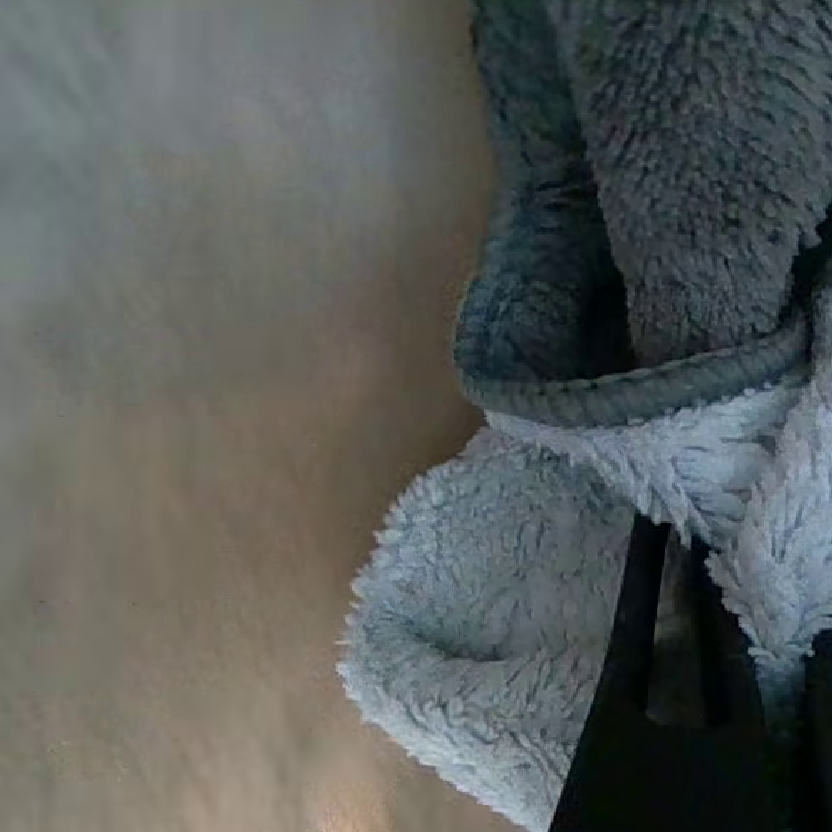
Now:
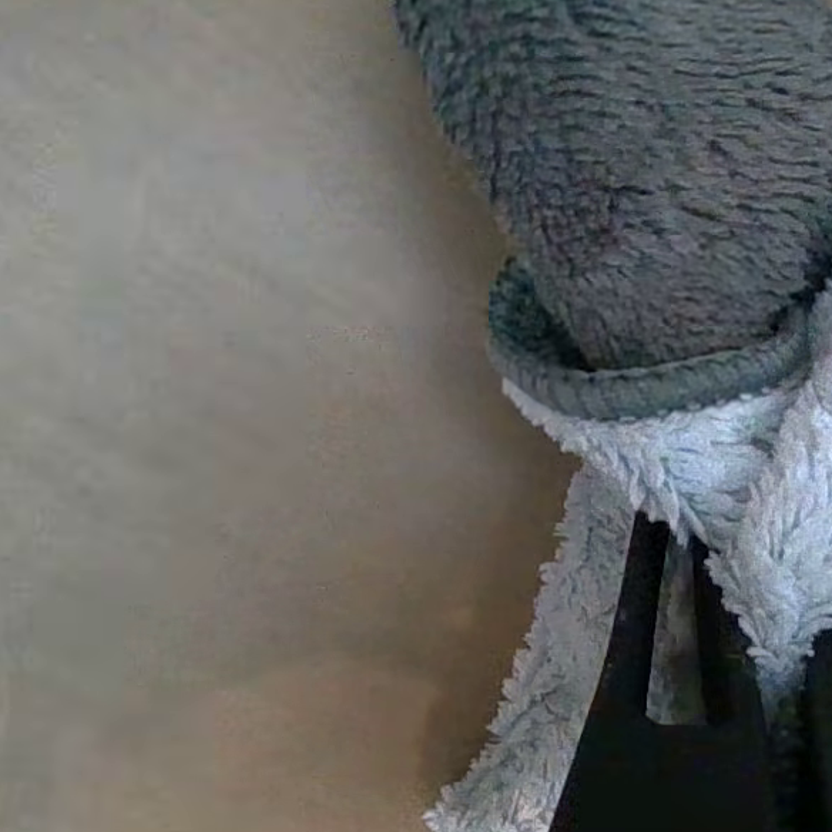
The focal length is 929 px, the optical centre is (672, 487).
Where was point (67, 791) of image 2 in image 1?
out of view
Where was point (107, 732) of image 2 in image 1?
out of view
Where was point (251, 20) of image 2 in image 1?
out of view
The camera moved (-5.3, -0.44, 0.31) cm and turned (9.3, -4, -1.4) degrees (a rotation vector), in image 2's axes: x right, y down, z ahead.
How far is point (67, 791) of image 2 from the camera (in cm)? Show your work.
Match in image 1: out of view, so can't triangulate
Estimated depth ≈ 12.4 cm
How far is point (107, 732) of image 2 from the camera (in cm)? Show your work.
Match in image 1: out of view, so can't triangulate
Estimated depth ≈ 12.6 cm
